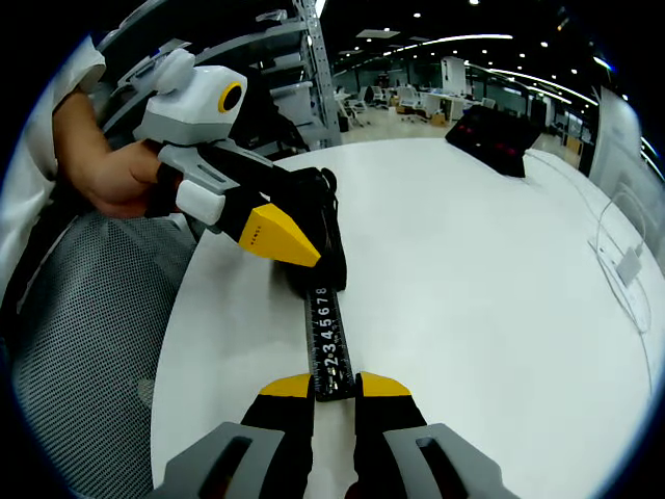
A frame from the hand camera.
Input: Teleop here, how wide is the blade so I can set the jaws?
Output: Close to 0.023 meters.
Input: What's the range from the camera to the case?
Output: The depth is 0.153 meters.
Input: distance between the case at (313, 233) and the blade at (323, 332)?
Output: About 0.068 meters, straight-line.
